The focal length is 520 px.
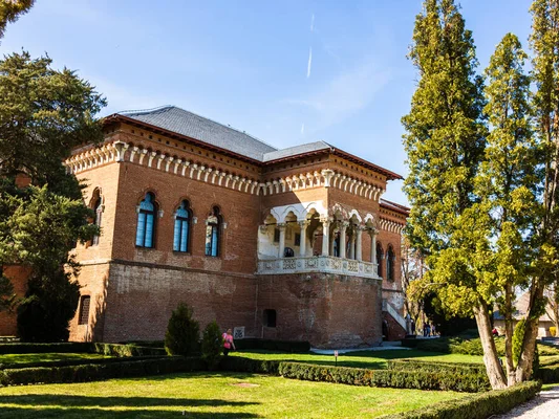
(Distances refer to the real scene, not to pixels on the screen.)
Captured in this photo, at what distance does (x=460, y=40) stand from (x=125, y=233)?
50.7 feet

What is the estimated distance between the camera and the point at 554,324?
60541mm

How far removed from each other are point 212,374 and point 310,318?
30.8ft

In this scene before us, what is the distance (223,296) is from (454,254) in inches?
618

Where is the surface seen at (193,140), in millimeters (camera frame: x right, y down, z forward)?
(-4159, -3323, 25020)

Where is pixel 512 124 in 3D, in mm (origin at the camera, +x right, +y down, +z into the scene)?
(5910, -2170, 13005)

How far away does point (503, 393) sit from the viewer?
1146cm

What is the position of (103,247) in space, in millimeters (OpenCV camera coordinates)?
(-7646, 1662, 22510)

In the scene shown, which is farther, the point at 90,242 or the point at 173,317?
the point at 90,242

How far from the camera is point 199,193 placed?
25.9 meters

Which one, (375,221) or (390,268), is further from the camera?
(390,268)

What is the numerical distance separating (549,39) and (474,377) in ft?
30.6

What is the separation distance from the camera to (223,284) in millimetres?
26469

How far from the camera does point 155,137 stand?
2392 centimetres

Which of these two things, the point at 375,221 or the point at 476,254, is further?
the point at 375,221

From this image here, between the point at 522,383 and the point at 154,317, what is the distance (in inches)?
606

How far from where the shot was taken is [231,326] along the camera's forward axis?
26447 millimetres

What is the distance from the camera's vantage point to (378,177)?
30.0m

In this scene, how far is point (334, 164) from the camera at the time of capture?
26429 mm

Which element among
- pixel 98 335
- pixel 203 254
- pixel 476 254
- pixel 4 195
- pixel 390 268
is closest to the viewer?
pixel 476 254

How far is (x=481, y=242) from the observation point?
1250 centimetres

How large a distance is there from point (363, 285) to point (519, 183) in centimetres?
1524

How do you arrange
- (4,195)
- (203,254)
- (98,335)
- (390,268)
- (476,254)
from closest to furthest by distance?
(476,254)
(4,195)
(98,335)
(203,254)
(390,268)
